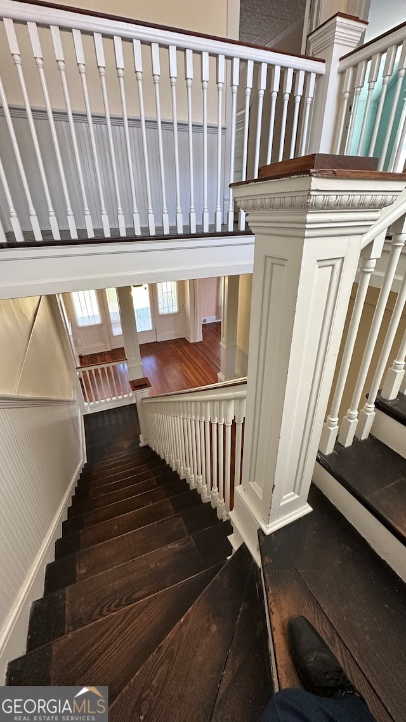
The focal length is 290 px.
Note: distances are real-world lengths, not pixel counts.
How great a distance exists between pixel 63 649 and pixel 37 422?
1289 mm

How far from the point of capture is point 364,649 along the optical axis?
683 mm

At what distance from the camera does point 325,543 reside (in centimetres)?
90

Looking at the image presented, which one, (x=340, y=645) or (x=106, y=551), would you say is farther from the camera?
(x=106, y=551)

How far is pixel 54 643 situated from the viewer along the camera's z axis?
3.50ft

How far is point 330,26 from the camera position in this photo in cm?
154

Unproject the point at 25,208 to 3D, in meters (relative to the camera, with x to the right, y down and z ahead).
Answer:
(-1.29, -1.11, 2.13)

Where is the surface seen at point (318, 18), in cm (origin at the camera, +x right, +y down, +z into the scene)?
(89, -262, 225)

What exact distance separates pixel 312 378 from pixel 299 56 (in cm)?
187

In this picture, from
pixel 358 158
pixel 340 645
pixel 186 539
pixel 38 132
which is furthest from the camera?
pixel 38 132

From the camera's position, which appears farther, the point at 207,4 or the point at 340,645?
the point at 207,4

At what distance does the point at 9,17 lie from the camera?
1.17 m

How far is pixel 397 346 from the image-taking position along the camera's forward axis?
179 cm

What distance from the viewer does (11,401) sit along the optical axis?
4.95 ft

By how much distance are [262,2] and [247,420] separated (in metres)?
3.85

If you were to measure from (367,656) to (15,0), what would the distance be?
241 cm

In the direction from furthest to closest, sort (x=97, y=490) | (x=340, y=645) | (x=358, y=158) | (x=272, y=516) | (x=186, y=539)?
(x=97, y=490) > (x=186, y=539) > (x=272, y=516) > (x=340, y=645) > (x=358, y=158)

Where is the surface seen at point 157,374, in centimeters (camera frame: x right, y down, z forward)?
(-91, 27, 580)

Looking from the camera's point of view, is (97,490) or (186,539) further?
(97,490)

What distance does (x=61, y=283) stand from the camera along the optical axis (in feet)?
4.95

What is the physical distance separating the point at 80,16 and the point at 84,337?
573cm

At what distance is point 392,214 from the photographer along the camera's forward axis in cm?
72

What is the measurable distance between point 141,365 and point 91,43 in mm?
3515
